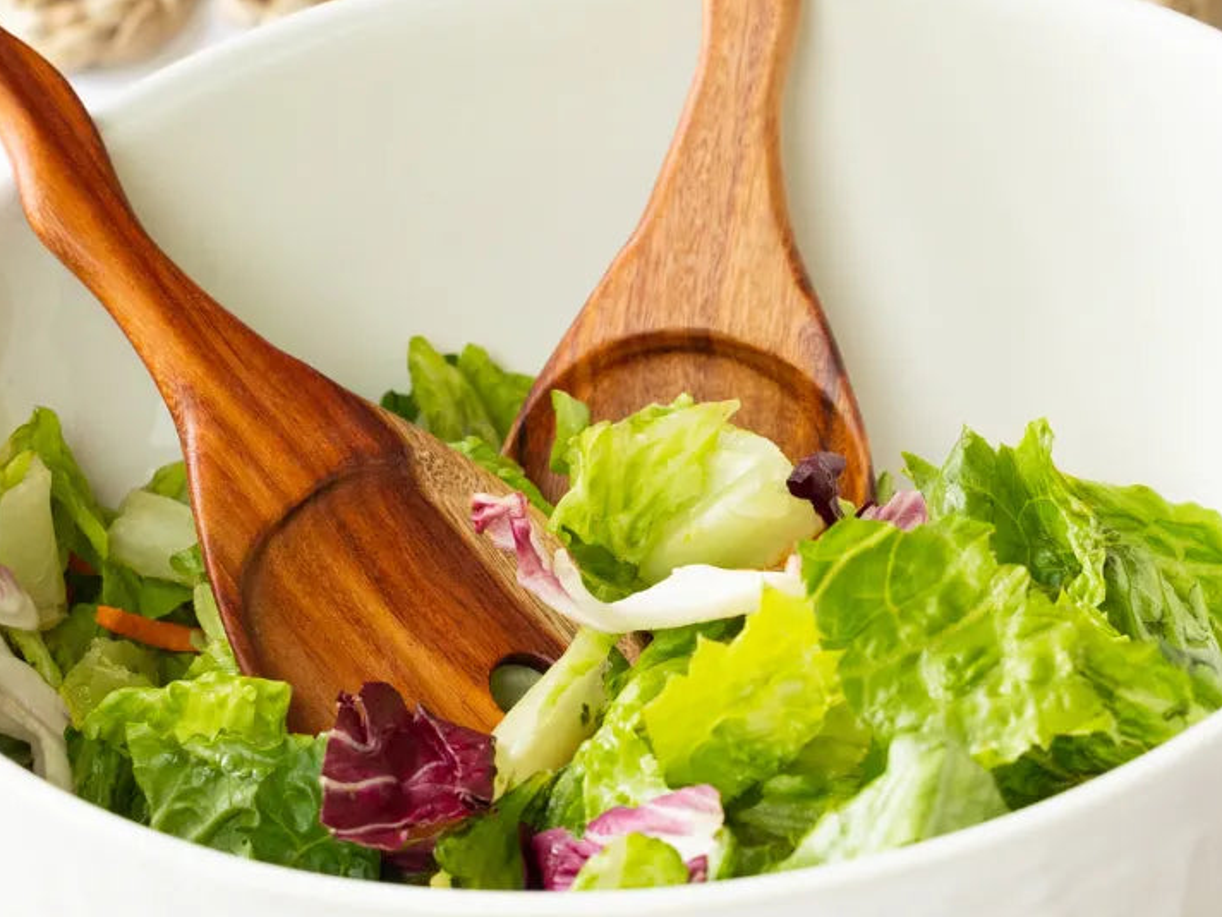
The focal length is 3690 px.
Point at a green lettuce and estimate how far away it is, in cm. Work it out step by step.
Pixel: (979, 646)
Edge pixels: (805, 572), (1179, 728)
Size in pixels = sqrt((1179 - 805)^2 + (728 - 572)^2) = 405 px
Actual size ≈ 6.5 cm
Depth = focal length * actual size / size in pixels = 3690 * 6.5 / 405 = 59.2 cm
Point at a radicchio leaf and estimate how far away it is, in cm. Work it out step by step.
Pixel: (629, 612)
Edge pixels: (472, 526), (798, 593)
Size in pixels = sqrt((798 - 472)^2 + (593 - 526)^2) = 333 px
Actual size ≈ 5.7 cm
Depth = focal length * actual size / size in pixels = 3690 * 5.7 / 333 = 63.2 cm
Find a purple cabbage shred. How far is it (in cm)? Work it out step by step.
Pixel: (399, 773)
Edge pixels: (323, 763), (491, 783)
Size in pixels = sqrt((491 - 323)^2 + (783 - 763)^2) = 169 px
Actual size ≈ 2.7 cm
Depth = focal length * actual size / size in pixels = 3690 * 2.7 / 169 = 59.0 cm
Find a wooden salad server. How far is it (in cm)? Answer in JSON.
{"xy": [728, 131], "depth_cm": 72.7}
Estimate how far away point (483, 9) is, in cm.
73.8
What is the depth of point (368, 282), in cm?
75.4
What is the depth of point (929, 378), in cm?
74.1
